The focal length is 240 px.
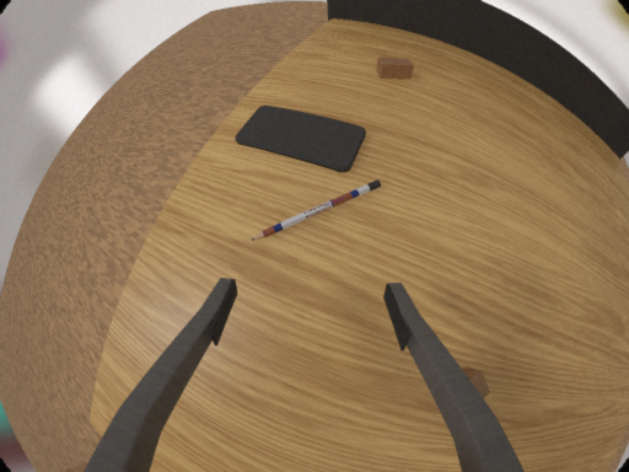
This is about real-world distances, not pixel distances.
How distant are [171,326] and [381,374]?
7.88 inches

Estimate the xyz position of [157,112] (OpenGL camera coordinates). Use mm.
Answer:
(-1573, 1240, -1815)

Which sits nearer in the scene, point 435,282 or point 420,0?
point 435,282

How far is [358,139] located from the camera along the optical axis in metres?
0.247

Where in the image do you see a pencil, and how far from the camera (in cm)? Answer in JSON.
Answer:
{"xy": [317, 209], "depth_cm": 22.0}

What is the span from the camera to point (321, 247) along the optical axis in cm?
21.4

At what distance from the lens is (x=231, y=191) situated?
243mm

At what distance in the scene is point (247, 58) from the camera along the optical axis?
201.0 centimetres

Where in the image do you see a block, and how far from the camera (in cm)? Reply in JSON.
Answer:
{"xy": [394, 68], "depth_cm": 28.3}

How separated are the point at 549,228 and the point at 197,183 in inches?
17.56

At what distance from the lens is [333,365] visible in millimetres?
177

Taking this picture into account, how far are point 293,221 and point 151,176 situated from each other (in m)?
1.824

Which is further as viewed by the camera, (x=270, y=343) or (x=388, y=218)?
(x=388, y=218)

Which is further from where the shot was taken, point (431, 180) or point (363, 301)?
point (431, 180)

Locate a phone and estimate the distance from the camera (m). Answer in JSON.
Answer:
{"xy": [304, 137], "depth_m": 0.253}

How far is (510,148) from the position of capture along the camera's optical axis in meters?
0.247

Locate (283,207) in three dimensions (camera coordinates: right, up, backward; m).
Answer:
(-0.031, 0.028, -0.232)

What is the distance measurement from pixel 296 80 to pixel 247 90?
1.857 meters

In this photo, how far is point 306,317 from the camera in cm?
19.3

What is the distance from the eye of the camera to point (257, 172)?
0.818 ft
